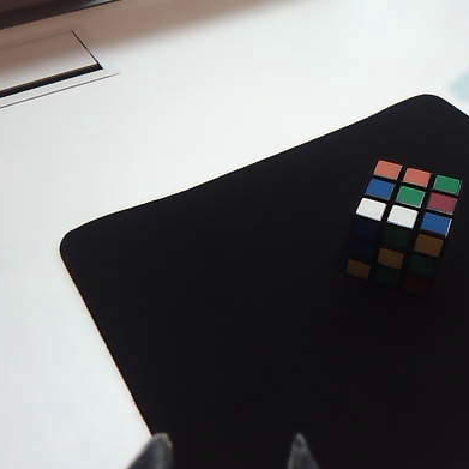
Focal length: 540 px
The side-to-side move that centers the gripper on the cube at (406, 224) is 8.2 cm right.
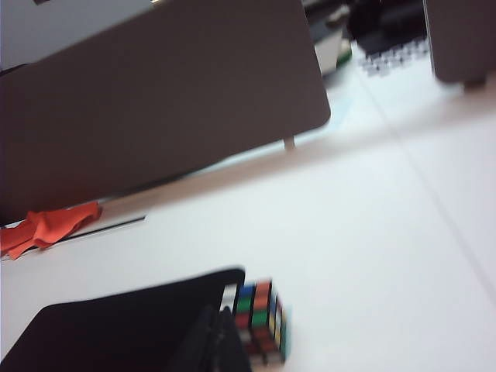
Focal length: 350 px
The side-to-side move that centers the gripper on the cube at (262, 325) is 1.5 cm right.
